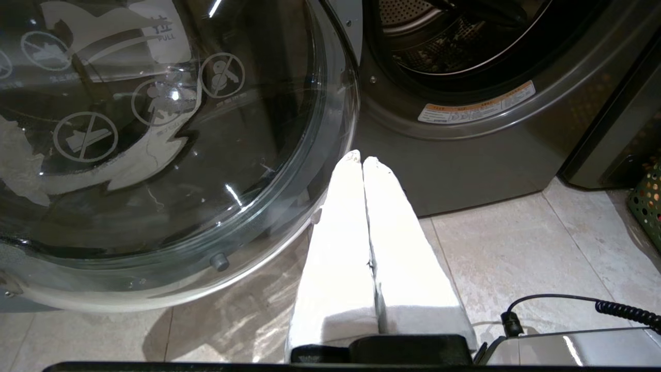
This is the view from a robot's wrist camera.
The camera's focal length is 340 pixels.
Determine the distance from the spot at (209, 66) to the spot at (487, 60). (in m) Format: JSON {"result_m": 0.601}
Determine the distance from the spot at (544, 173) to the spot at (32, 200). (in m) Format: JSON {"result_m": 0.998}
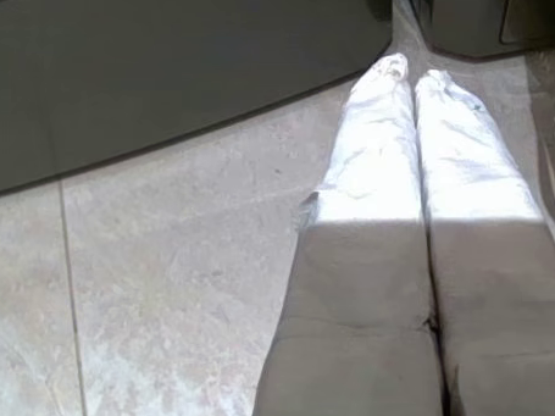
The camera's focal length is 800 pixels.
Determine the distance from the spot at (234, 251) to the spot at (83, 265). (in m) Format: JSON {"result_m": 0.149}
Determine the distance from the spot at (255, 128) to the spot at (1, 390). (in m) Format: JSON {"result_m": 0.344}
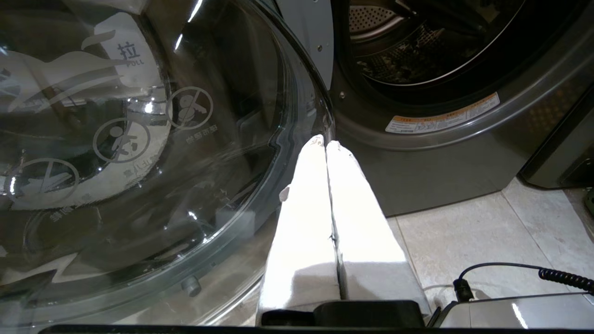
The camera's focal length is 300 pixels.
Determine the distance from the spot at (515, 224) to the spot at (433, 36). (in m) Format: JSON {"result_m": 0.584}
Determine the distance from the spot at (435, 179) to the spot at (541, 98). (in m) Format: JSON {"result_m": 0.263}
